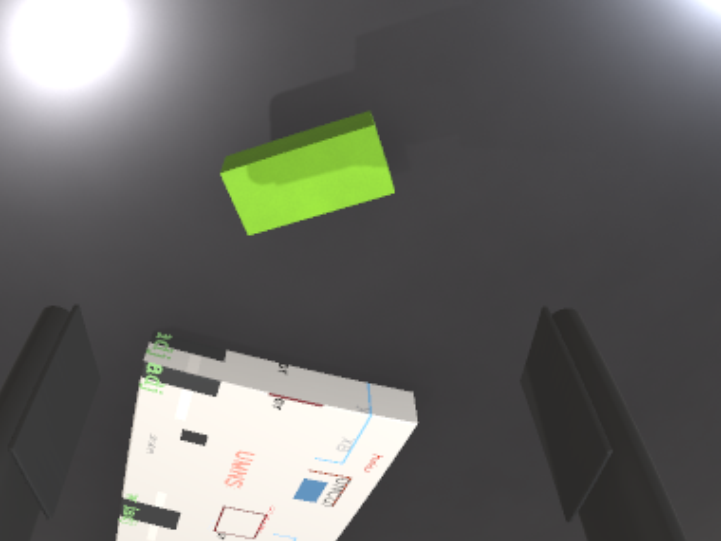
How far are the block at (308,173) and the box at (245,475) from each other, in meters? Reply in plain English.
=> Straight-line distance, the block at (308,173) to the box at (245,475): 0.159 m.
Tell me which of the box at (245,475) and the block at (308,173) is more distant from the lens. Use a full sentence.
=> Comparing how far the box at (245,475) and the block at (308,173) are from the camera, the farther is the box.
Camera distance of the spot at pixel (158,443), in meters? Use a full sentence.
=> The camera is separated from the spot at pixel (158,443) by 0.258 m.
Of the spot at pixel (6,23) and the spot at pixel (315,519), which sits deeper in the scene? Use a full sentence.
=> Given the spot at pixel (6,23) and the spot at pixel (315,519), the farther one from the lens is the spot at pixel (315,519).
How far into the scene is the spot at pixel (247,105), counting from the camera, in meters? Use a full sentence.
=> Along the camera's viewing axis, the spot at pixel (247,105) is 0.191 m out.
